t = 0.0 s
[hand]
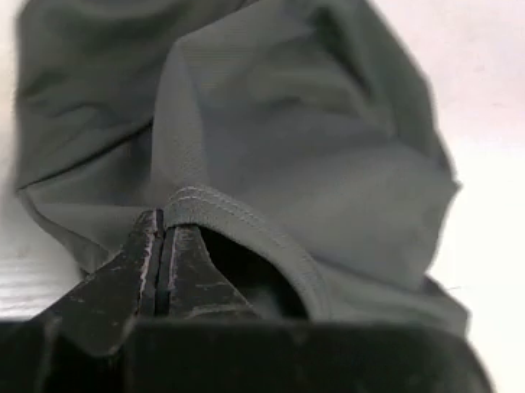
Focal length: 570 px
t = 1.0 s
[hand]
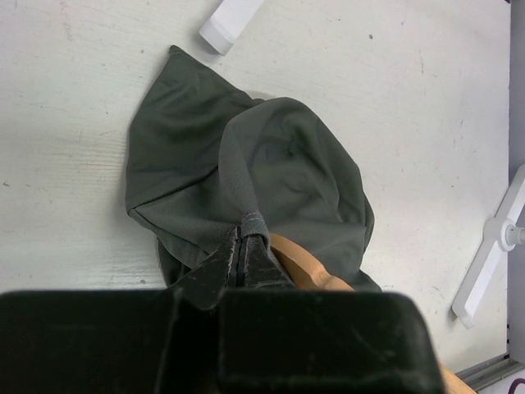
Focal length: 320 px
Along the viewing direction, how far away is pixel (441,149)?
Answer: 49 cm
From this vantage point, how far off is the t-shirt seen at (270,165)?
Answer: 29 cm
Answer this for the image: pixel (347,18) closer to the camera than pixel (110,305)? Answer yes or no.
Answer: no
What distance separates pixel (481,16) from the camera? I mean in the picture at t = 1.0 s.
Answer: 56 cm
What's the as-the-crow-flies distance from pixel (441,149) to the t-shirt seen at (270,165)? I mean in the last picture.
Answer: 34 cm
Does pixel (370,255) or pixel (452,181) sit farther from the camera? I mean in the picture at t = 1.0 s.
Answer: pixel (452,181)
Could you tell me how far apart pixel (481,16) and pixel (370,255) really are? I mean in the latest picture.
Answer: 49 cm
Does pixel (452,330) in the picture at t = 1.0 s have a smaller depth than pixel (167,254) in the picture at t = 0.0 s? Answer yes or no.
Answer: no
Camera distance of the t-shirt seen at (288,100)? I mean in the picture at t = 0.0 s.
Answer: 31 cm
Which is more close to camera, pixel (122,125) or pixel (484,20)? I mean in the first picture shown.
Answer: pixel (122,125)
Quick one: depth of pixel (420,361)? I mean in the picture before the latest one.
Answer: 3 cm
